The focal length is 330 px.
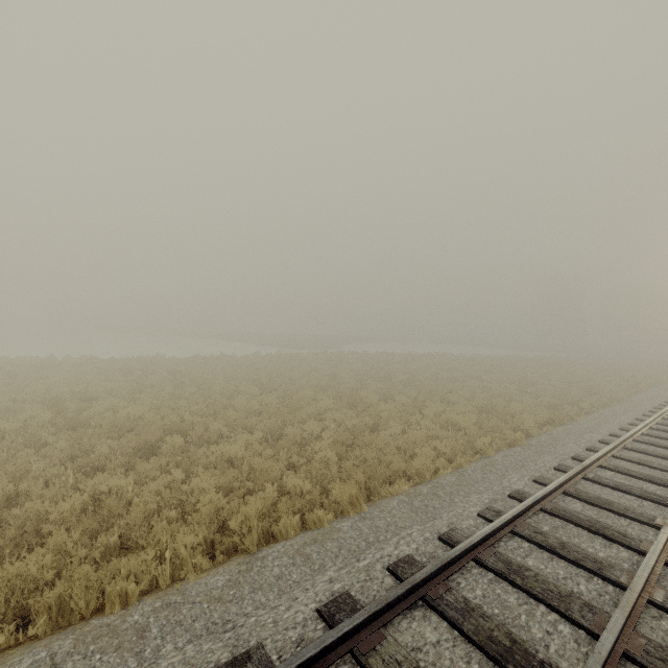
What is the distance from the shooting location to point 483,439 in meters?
8.91

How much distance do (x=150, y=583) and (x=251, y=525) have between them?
1.43 meters

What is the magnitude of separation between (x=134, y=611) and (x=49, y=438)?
7824 millimetres

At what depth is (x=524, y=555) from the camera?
15.3 feet

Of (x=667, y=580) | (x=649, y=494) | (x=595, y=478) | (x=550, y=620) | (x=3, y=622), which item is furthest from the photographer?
(x=595, y=478)

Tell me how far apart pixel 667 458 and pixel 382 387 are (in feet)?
37.2

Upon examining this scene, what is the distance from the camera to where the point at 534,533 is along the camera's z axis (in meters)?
5.05

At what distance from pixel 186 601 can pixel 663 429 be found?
14.3 metres

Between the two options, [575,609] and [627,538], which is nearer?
[575,609]

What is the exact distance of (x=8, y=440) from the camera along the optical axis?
8781mm

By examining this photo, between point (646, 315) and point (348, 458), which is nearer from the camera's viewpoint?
point (348, 458)

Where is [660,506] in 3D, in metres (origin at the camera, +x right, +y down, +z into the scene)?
(5.98, 3.17, 6.12)

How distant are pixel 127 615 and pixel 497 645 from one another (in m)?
3.87

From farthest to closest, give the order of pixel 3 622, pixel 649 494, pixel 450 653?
pixel 649 494
pixel 3 622
pixel 450 653

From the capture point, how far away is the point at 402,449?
9664 millimetres

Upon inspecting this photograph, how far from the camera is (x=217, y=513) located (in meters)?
5.72

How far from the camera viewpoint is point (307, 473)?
783 cm

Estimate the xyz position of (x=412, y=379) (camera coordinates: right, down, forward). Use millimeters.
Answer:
(4660, 2685, 19750)

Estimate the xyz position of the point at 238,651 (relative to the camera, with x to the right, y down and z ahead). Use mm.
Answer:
(-901, 2998, 3150)

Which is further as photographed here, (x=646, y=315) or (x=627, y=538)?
(x=646, y=315)

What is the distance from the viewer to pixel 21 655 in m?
3.22
